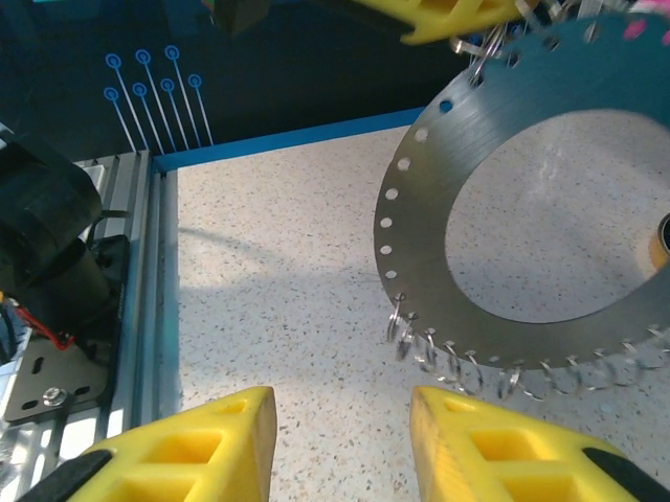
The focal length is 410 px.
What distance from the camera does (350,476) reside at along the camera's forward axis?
0.252 m

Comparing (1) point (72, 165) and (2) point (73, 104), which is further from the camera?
(2) point (73, 104)

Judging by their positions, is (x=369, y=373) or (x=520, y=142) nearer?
(x=369, y=373)

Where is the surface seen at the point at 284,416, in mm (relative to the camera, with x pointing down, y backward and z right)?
(112, -283, -36)

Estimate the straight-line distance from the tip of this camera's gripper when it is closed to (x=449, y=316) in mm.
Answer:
88

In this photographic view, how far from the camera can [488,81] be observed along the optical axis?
0.123 meters

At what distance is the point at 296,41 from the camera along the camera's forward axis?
1.859 ft

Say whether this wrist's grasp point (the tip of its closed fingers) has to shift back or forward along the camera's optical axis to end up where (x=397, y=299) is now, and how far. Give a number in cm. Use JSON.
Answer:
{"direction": "forward", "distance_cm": 7.1}

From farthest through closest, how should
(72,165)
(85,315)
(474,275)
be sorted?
(474,275)
(85,315)
(72,165)

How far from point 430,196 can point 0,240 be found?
26.1 centimetres

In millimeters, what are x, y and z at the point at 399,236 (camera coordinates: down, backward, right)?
(-7, -151, 23)

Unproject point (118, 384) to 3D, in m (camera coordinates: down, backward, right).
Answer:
(0.099, -0.310, -0.166)

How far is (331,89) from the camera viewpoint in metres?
0.624

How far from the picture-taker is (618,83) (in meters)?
0.119

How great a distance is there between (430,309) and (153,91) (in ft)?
1.770

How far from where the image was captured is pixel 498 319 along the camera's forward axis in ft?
0.557

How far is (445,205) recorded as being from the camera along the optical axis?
5.69 inches

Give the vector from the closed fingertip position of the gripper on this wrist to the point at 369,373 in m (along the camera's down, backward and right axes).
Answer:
(0.054, -0.212, 0.023)

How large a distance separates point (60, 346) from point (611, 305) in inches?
14.31

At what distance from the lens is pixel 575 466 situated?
0.059 m

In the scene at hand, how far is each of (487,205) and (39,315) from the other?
43.2 centimetres

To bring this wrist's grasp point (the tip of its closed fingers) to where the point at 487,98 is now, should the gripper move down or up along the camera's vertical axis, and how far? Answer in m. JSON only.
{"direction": "up", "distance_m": 0.083}

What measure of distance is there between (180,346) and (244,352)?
0.054 metres

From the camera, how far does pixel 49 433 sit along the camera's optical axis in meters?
0.281

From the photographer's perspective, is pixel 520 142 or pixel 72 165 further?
pixel 520 142

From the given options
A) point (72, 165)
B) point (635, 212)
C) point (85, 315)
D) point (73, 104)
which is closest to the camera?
point (72, 165)

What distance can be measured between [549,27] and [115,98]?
57.6 centimetres
